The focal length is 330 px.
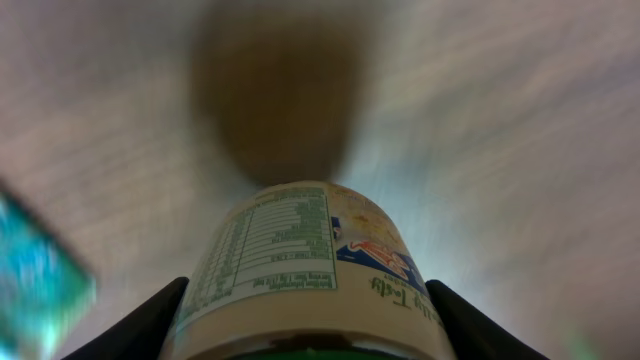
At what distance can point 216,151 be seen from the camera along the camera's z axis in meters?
0.14

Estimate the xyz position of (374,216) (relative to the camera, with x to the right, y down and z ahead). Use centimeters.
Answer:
(1.5, 1.0, 8.7)

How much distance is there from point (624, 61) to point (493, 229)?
90 mm

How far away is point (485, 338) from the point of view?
6.1 centimetres

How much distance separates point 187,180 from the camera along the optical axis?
141 mm

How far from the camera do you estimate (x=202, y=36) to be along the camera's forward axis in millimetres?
116

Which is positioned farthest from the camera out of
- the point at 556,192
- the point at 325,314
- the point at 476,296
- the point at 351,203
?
the point at 476,296

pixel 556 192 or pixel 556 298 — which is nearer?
pixel 556 192

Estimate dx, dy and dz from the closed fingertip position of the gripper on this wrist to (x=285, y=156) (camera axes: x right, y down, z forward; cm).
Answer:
(-1.3, -4.4, 4.5)

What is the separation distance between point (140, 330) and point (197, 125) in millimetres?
86

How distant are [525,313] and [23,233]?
0.901 ft

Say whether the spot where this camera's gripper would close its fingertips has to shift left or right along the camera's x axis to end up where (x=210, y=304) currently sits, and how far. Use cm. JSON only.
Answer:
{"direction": "left", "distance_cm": 2.0}

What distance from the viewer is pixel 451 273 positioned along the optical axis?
0.18 metres

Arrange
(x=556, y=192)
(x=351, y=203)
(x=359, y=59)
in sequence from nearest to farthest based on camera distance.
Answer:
(x=351, y=203), (x=359, y=59), (x=556, y=192)

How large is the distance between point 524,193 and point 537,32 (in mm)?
74

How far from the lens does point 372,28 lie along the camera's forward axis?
0.392 ft

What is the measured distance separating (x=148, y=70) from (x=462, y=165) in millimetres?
137

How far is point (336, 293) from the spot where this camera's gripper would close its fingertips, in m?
0.04

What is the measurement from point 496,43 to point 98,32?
147 mm

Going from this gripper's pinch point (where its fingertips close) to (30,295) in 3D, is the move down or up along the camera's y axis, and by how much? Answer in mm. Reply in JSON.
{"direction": "down", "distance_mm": 23}

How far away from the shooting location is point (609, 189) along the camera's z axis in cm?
16.2

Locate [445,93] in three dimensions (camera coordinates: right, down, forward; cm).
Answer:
(5.3, -3.5, 13.3)

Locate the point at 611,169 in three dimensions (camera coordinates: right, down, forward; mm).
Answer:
(144, -4, 157)

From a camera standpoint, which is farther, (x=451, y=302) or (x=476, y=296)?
(x=476, y=296)

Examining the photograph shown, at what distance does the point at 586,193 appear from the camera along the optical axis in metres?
0.16

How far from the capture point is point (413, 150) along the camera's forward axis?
14.3cm

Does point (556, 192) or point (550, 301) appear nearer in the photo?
point (556, 192)
